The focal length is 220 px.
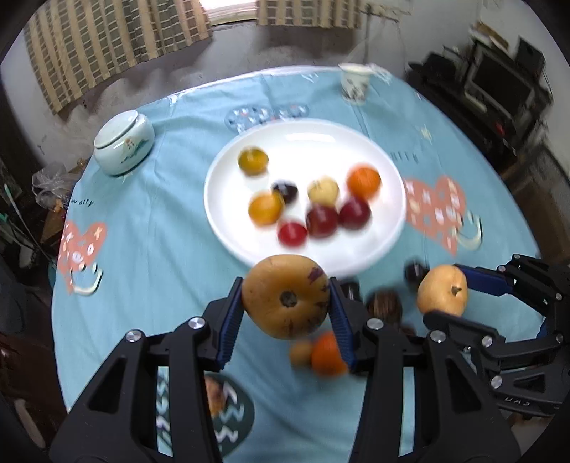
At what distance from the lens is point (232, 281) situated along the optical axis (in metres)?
0.231

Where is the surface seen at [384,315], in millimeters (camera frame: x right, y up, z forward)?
(101, -90, 191)

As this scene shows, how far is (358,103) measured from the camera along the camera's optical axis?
1.338 feet

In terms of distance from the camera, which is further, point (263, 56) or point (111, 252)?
point (263, 56)

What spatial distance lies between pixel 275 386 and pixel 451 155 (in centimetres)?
47.3

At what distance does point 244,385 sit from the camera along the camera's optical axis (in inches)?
6.88

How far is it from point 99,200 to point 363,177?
0.439m

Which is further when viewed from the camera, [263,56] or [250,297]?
[263,56]

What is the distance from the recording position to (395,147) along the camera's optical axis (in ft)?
1.101

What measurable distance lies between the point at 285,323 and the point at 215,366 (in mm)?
41

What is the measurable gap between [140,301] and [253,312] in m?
0.206

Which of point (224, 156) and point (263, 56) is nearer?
point (224, 156)

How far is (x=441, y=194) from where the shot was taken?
0.924 ft

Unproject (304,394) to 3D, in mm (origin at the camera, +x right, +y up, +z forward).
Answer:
(20, -167, 169)

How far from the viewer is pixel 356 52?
81.3cm

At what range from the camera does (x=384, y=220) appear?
248 mm

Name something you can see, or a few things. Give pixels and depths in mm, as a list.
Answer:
- white plate (321,142): 323 mm
- small brown fruit (301,353): 177 mm
- brown pear (287,296): 98 mm
- lidded ceramic jar (123,144): 286 mm
- cup (355,83): 367 mm

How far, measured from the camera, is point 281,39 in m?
0.737
